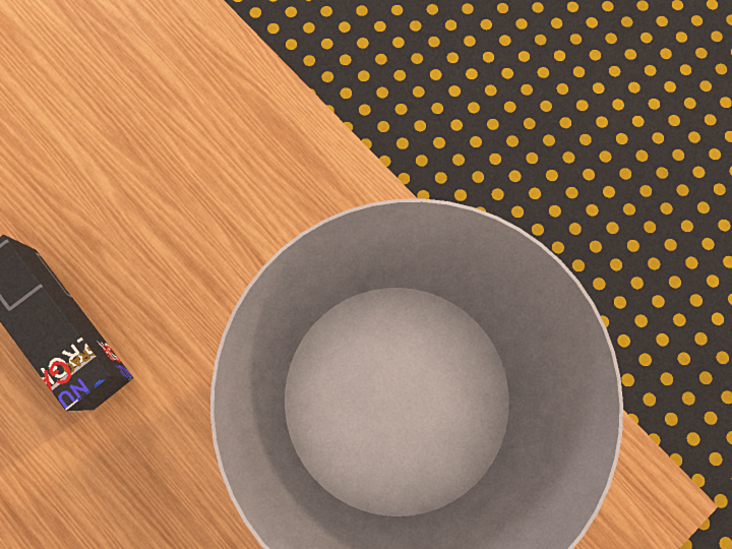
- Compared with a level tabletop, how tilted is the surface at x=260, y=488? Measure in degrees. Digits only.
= 85
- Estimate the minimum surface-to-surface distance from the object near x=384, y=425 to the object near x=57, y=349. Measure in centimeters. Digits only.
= 8.3
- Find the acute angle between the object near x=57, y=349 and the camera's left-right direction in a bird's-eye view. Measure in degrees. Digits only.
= 50
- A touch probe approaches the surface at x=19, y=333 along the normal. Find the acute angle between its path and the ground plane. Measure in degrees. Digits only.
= 90
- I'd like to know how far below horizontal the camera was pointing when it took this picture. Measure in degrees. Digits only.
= 79
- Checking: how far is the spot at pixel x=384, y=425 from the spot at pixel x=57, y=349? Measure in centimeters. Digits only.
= 18.2
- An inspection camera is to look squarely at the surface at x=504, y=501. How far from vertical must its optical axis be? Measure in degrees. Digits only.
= 84
